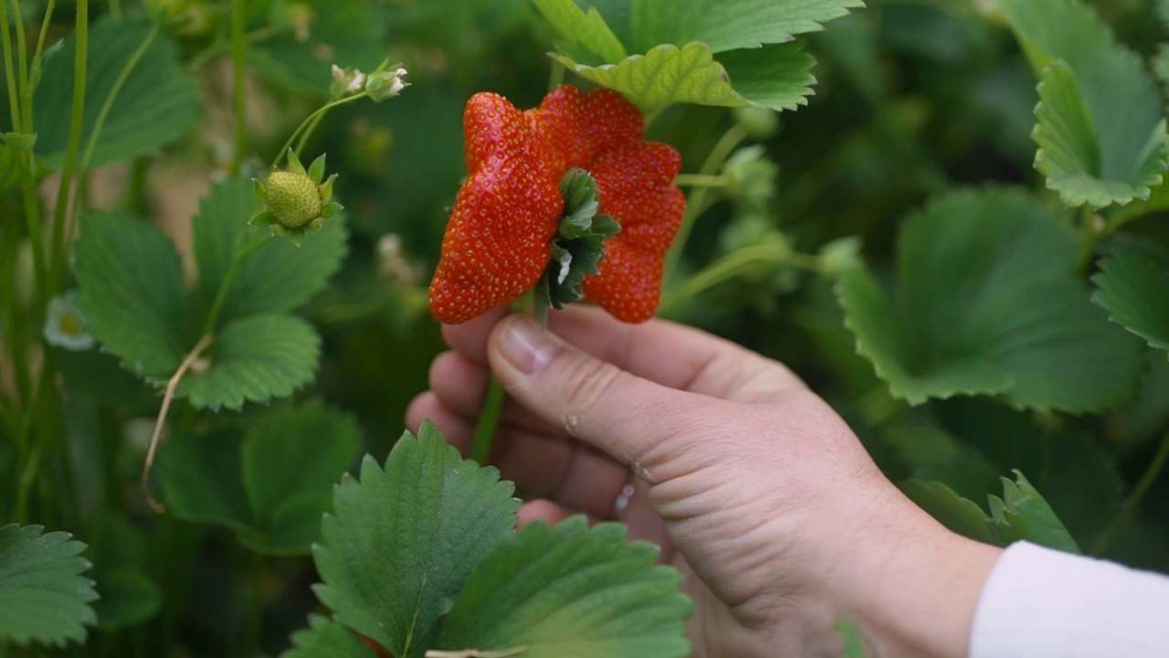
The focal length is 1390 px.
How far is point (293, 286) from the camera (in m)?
0.429
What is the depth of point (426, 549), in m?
0.363
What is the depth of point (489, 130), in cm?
36.4
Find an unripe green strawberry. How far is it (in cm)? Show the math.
Location: (296, 199)
Edge pixels: (268, 226), (324, 171)
Apparent size = √((324 - 268)² + (226 - 171)²) = 78 px
Real size ≈ 2.0 cm
Distance from the camera = focal length · real size / apparent size = 1390 · 2.0 / 78 = 35.6 cm
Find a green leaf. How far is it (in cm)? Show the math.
Location: (989, 312)
Edge pixels: (847, 271), (1139, 361)
Apparent size = √((1139 - 847)² + (361 - 271)²) = 306 px
Real size ≈ 10.3 cm
Distance from the camera = focal length · real size / apparent size = 1390 · 10.3 / 306 = 46.8 cm
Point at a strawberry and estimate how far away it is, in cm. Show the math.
Location: (535, 205)
Edge pixels: (442, 254), (676, 151)
Apparent size = √((676 - 442)² + (254 - 151)²) = 256 px
Real size ≈ 7.0 cm
Distance from the camera = focal length · real size / apparent size = 1390 · 7.0 / 256 = 38.0 cm
